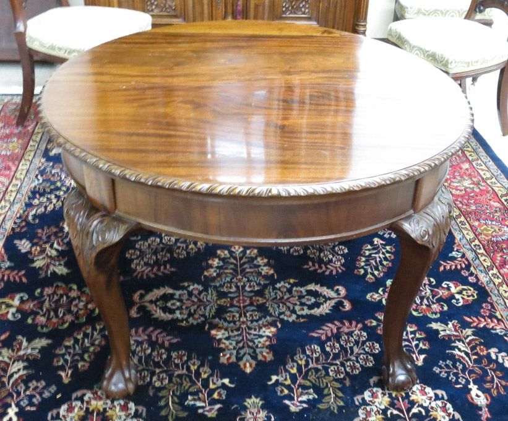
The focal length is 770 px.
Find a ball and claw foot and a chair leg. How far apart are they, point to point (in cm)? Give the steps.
Ball and claw foot: at (119, 379), depth: about 206.9 cm
Chair leg: at (25, 78), depth: about 334.1 cm
Difference in the image plane: about 121.1 cm
Depth difference = 334.1 - 206.9 = 127.2 cm
Distance = sqrt(difference in the image plane^2 + depth difference^2) = sqrt(121.1^2 + 127.2^2) = 175.6 cm
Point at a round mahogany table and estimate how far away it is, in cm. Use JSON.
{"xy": [253, 154], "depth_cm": 175.0}
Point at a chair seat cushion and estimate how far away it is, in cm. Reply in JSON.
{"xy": [81, 28], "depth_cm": 314.0}
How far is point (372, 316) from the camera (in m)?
2.356
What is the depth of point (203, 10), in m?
3.740
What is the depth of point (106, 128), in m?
1.829
